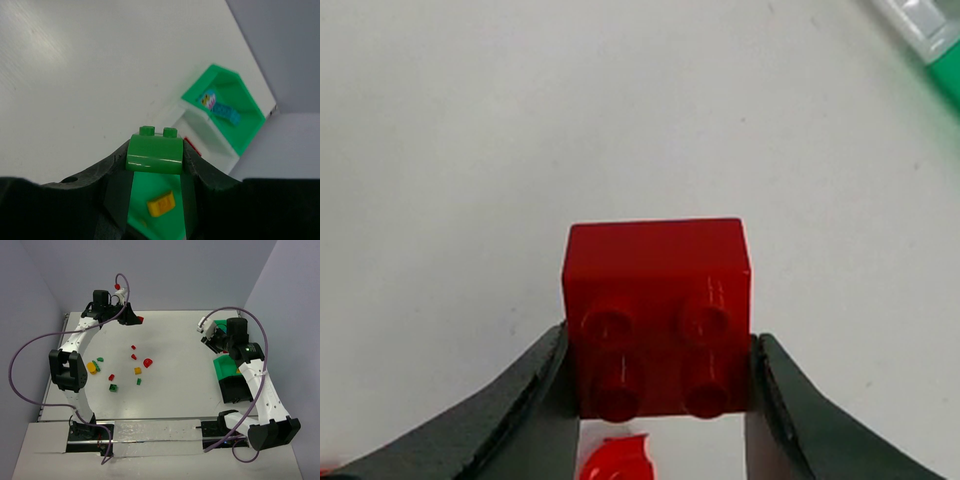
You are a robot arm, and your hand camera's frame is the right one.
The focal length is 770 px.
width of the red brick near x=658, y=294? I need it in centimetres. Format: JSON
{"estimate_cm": 3.1}

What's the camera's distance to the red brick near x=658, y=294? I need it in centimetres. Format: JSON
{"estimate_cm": 12.7}

